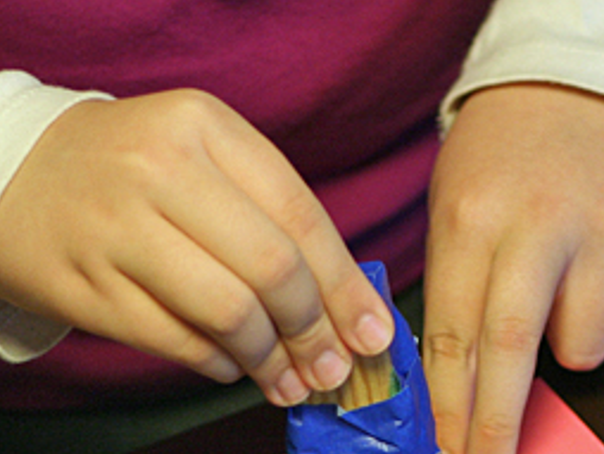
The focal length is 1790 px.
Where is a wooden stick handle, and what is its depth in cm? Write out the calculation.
Location: (360, 383)
Edge pixels: (312, 405), (391, 367)
Span in pixels = √((391 - 312)² + (405 - 367)²) = 88 px
Physical span ≈ 2.5 cm
Depth = focal length × physical span / span in pixels = 1790 × 2.5 / 88 = 50.9 cm
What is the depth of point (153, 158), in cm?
47.8
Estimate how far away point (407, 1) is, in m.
0.652
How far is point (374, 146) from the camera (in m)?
0.678
